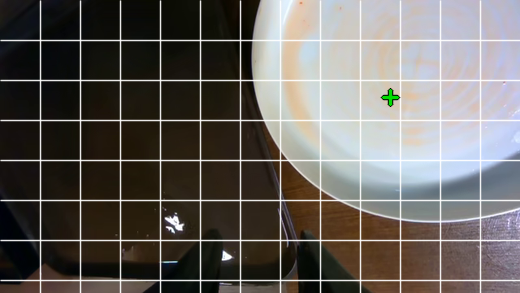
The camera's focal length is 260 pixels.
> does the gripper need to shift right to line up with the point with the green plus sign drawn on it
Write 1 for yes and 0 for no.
1
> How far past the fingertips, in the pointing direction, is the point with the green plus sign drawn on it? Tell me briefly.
The point with the green plus sign drawn on it: 4 in.
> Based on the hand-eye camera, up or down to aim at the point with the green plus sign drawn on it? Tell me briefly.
Up in the wrist-cam view.
